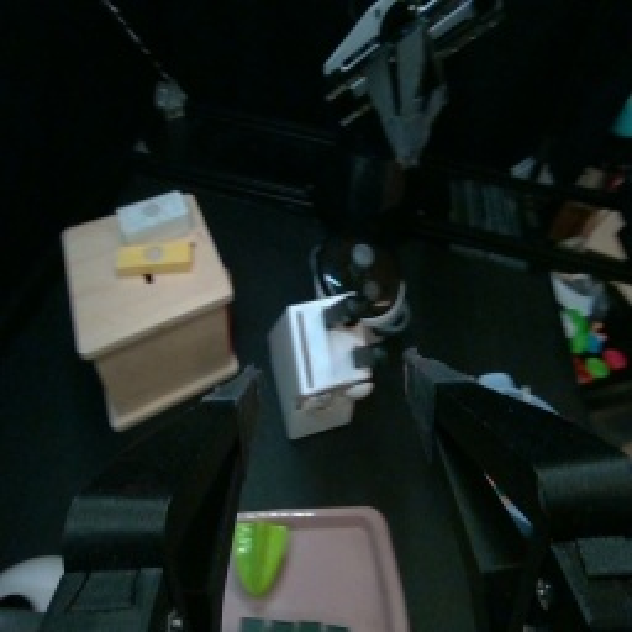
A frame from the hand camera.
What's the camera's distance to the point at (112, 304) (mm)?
About 381 mm.
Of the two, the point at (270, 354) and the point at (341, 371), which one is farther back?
The point at (270, 354).
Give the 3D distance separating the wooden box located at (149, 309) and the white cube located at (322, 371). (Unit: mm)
About 177 mm.
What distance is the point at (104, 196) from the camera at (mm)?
About 615 mm.
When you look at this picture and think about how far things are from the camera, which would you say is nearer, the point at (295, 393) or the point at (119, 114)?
The point at (295, 393).
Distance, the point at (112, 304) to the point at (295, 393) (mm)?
About 193 mm.
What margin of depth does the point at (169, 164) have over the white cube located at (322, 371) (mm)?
About 304 mm.
